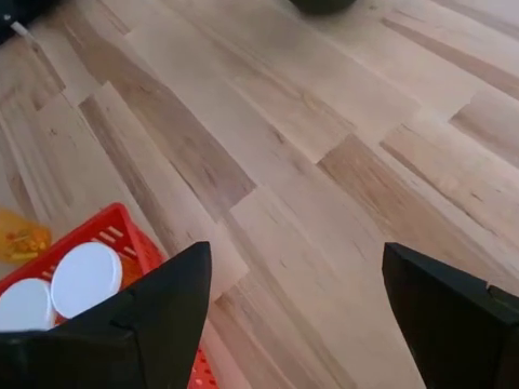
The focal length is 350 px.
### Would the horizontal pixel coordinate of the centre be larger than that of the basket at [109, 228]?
yes

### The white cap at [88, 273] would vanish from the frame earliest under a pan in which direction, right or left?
right

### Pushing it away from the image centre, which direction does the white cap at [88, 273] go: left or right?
left

